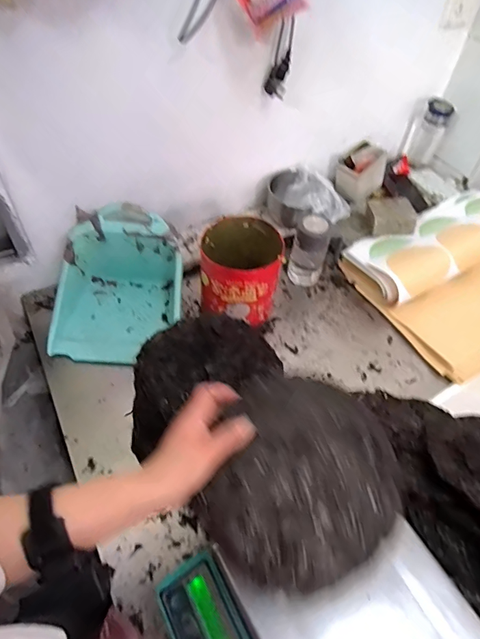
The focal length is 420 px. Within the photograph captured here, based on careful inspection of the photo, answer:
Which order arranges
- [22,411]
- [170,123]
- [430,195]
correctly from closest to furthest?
[22,411] < [170,123] < [430,195]

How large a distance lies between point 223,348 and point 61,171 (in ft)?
1.608

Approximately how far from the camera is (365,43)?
898mm

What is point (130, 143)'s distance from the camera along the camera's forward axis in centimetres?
83.1

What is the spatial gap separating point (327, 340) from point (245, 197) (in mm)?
406

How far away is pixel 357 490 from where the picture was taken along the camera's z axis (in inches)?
15.95

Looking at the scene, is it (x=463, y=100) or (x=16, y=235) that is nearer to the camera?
(x=16, y=235)

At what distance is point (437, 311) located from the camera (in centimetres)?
92.0

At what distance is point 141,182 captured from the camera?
2.960 ft

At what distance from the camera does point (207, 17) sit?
2.326ft

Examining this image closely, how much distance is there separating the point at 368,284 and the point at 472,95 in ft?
1.993

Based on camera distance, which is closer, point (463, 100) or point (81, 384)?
point (81, 384)

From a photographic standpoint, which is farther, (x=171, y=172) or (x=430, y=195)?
(x=430, y=195)

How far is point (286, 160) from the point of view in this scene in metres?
1.009

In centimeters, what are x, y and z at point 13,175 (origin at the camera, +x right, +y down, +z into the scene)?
(-40.2, -25.5, 74.7)

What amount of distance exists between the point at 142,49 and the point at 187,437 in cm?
64.6

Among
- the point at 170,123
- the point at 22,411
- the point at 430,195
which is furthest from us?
the point at 430,195

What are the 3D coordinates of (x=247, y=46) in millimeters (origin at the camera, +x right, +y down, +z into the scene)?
(13, -505, 778)

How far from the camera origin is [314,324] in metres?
0.911

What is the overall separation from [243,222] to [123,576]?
2.101 feet

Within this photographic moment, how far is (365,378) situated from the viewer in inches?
33.09

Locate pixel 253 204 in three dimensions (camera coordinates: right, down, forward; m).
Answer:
(0.033, -0.288, 1.051)

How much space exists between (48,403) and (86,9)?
653 mm
